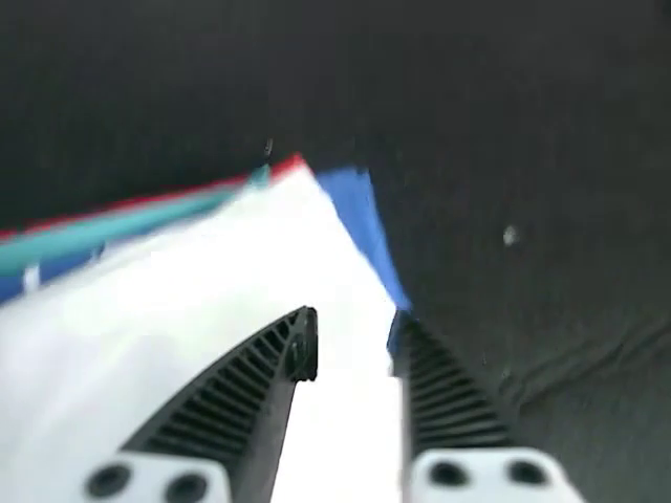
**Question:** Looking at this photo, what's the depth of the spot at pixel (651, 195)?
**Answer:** 10.3 inches

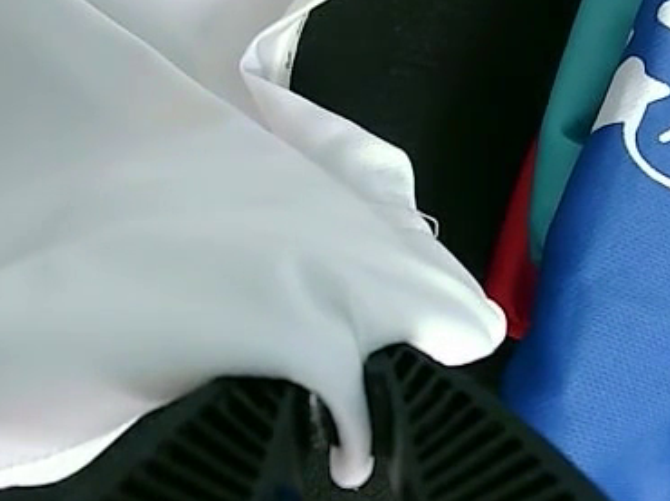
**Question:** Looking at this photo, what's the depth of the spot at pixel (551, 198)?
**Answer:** 9.0 inches

